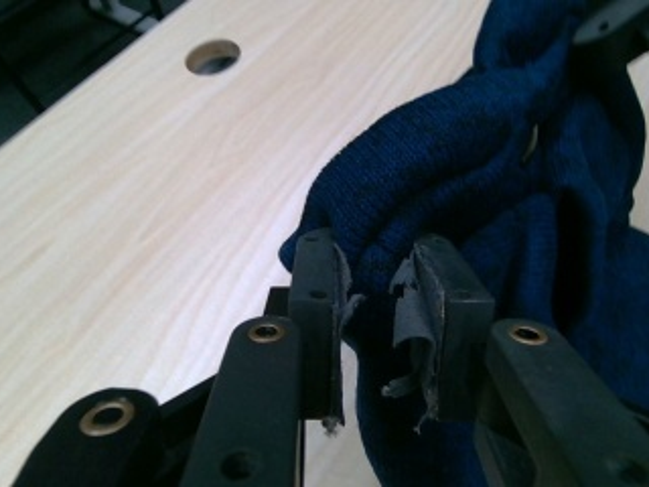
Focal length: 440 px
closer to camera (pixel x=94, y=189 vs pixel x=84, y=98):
pixel x=94, y=189
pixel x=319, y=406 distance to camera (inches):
2.9
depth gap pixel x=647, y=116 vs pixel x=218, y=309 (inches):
1.7
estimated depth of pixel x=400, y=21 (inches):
15.2
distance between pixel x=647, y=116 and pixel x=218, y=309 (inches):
12.6
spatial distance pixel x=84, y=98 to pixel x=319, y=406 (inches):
15.4
